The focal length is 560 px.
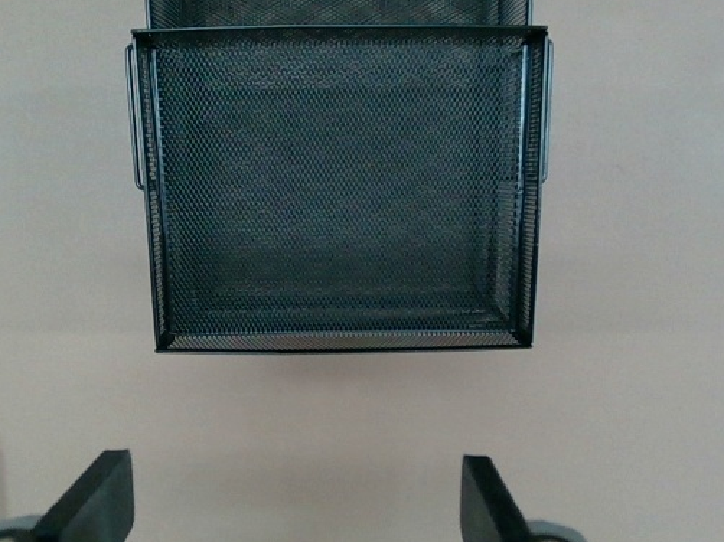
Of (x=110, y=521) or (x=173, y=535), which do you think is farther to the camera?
(x=173, y=535)

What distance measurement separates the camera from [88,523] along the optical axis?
12.1cm

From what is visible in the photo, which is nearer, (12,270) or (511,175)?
(511,175)

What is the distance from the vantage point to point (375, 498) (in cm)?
55.3

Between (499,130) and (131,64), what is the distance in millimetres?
265

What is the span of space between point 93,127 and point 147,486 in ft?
1.130

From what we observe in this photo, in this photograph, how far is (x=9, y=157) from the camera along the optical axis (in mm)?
475

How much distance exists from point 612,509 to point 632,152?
0.351 meters

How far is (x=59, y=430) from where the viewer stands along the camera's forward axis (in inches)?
20.63

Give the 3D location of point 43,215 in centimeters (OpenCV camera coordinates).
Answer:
(-28.6, -5.0, 48.6)

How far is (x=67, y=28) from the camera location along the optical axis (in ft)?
1.504

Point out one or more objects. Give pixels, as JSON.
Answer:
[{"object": "two-tier black mesh tray", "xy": [335, 190]}]

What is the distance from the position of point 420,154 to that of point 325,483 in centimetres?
32.7

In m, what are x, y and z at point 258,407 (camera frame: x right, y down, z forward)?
(-0.099, 0.130, 0.530)

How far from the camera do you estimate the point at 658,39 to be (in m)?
0.488

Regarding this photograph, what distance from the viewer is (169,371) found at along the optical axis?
0.519 meters

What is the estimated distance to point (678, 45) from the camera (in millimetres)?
489

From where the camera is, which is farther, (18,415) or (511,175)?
(18,415)
